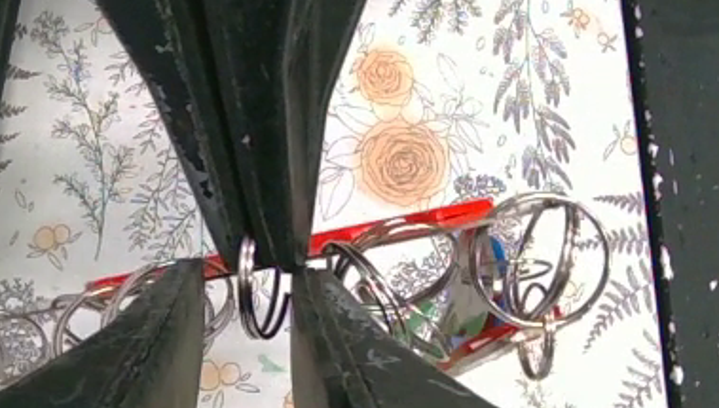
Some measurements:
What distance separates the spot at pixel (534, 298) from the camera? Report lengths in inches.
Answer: 15in
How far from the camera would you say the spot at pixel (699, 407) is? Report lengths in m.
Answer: 0.37m
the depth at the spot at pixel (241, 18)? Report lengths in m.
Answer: 0.11m
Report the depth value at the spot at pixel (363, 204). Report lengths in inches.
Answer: 15in
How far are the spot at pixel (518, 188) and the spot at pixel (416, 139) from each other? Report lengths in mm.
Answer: 51mm
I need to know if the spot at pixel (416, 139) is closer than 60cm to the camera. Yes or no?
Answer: Yes
